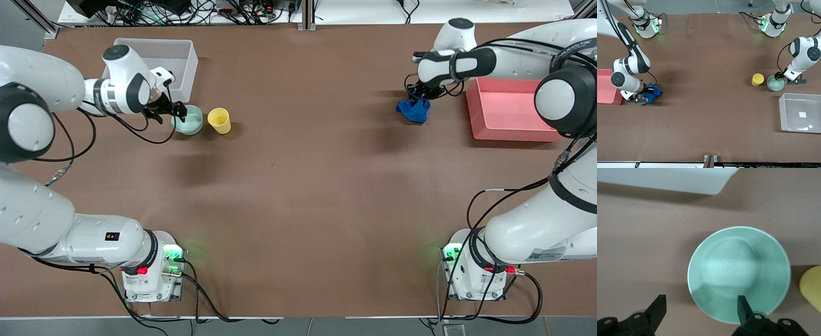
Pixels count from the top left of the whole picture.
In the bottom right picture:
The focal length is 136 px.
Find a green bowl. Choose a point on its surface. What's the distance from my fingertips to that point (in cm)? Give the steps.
Where the fingertips would meet: at (701, 304), depth: about 16.4 cm
Green bowl: at (739, 273), depth: about 20.3 cm
Ahead = object depth - fingertip depth = 20.3 - 16.4 = 3.9 cm
Right of the fingertips: about 5.3 cm
Down from the fingertips: about -3.3 cm
Total distance = sqrt(ahead^2 + right^2 + down^2) = sqrt(3.9^2 + 5.3^2 + (-3.3)^2) = 7.4 cm
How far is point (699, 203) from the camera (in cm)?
18.5
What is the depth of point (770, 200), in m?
0.186
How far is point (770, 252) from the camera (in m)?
0.176
